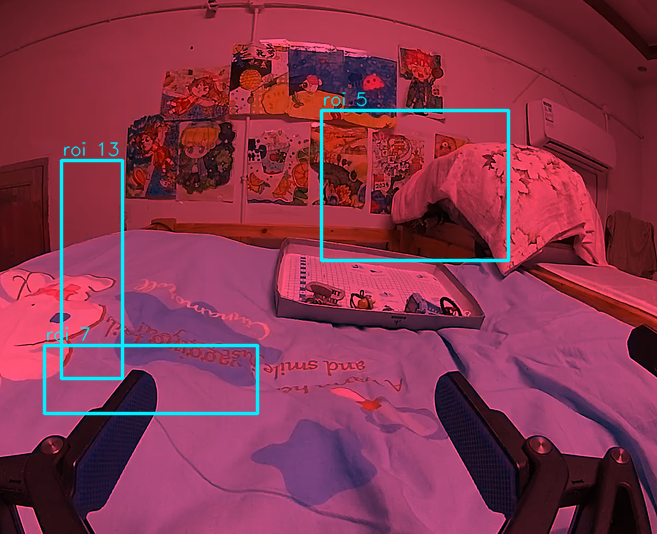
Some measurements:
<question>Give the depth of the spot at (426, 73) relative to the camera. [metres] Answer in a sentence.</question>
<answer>The spot at (426, 73) sits about 1.40 m away.</answer>
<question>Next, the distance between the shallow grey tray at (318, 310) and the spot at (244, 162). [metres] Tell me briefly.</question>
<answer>Close to 1.06 m.</answer>
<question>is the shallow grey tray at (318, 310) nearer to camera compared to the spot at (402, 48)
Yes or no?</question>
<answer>Yes.</answer>
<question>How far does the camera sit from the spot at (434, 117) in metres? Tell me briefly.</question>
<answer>Close to 1.45 m.</answer>
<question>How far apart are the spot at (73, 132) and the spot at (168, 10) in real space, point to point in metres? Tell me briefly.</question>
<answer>Around 0.74 m, point to point.</answer>
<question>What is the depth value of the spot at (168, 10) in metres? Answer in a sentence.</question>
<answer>It's about 1.12 m away.</answer>
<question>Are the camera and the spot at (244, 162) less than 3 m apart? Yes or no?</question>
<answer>Yes.</answer>
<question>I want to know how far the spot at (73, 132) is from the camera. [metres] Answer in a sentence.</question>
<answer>I'd estimate 1.16 m.</answer>
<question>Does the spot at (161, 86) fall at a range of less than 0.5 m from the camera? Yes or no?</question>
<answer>No.</answer>
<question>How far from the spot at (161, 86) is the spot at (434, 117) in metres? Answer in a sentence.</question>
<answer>I get 1.27 m.</answer>
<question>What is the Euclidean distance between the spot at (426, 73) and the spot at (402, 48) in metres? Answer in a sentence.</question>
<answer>The distance is about 0.16 m.</answer>
